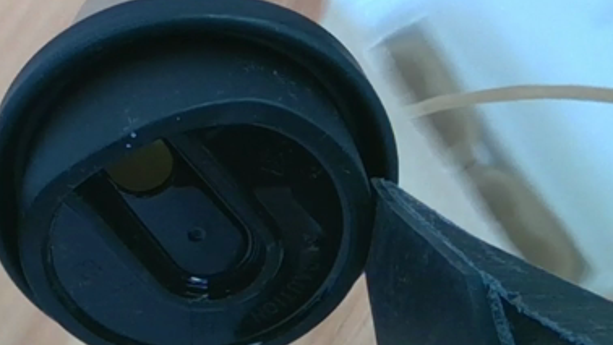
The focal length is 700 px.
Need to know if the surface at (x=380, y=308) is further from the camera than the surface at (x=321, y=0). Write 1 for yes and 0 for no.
0
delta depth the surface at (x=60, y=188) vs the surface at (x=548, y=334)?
3.7 centimetres.
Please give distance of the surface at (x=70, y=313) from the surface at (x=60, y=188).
3.4 centimetres.
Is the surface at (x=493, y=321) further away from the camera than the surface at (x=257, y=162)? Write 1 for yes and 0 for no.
0
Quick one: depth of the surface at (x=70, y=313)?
14.1 centimetres.
